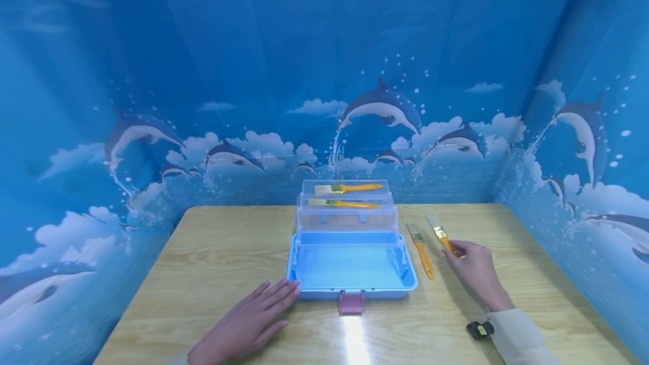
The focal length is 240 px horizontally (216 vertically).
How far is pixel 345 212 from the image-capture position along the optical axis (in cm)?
70.8

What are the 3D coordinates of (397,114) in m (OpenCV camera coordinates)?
(0.168, -0.176, 0.555)

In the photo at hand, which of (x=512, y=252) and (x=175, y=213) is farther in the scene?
(x=175, y=213)

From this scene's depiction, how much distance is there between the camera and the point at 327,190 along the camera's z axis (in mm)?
655

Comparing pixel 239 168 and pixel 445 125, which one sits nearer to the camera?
pixel 445 125

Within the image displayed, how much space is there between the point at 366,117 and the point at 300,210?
11.44 inches

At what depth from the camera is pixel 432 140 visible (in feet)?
1.969

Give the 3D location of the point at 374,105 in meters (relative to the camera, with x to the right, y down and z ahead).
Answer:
(0.112, -0.193, 0.544)

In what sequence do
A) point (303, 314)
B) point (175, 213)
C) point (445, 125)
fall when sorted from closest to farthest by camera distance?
point (303, 314)
point (445, 125)
point (175, 213)

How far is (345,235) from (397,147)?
29.4cm

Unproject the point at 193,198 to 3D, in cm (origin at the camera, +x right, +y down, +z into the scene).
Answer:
(-40.7, 5.3, 74.6)

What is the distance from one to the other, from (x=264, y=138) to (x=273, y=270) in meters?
0.362

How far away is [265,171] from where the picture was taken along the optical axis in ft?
2.182

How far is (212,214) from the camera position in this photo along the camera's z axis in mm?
726

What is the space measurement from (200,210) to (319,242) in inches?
15.46

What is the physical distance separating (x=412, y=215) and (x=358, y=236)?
19.7 cm

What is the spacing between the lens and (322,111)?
55.1cm

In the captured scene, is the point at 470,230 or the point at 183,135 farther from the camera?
the point at 470,230

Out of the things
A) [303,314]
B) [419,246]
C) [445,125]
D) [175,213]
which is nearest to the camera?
[303,314]

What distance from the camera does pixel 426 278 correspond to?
564 mm

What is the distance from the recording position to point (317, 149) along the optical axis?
0.626m

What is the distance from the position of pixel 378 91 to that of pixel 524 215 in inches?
22.44

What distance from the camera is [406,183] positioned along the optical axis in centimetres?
70.2
